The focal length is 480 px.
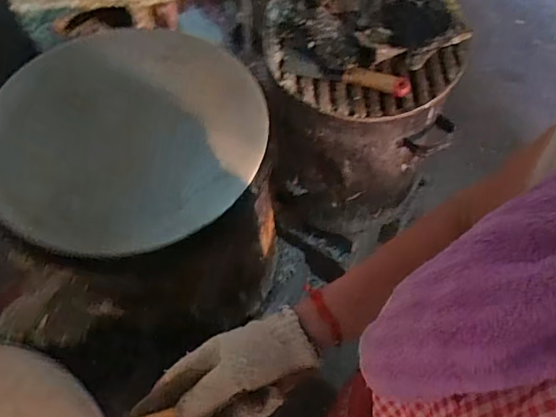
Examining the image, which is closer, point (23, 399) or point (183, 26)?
point (23, 399)

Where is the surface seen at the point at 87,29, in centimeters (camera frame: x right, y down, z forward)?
(-37.9, -36.2, 102.7)

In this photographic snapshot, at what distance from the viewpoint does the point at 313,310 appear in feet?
1.454

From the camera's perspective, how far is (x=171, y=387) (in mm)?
429

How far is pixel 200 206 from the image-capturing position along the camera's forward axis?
62.4 cm

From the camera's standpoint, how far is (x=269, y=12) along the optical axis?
98.2 cm

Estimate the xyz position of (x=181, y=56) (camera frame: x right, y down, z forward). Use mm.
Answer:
(-141, -226, 742)

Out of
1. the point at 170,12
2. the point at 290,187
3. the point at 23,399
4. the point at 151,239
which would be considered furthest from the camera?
the point at 290,187

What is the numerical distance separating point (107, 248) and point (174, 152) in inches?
6.09

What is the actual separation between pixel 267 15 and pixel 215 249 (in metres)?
0.485

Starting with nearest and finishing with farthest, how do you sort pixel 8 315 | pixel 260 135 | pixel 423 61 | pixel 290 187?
1. pixel 260 135
2. pixel 423 61
3. pixel 290 187
4. pixel 8 315

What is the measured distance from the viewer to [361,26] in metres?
0.902

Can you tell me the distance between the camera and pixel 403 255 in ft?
1.446

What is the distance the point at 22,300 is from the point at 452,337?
57.08 inches

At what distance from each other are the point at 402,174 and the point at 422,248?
2.146 ft

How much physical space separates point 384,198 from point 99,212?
710 millimetres

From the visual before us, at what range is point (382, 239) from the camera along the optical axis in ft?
4.827

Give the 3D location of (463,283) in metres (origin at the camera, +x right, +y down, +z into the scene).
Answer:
(0.090, 0.036, 0.225)

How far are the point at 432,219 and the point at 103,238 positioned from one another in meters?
0.392

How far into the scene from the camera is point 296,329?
430mm

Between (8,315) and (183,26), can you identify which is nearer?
(183,26)

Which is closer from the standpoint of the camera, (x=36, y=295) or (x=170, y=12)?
(x=170, y=12)

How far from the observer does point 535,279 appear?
189 mm
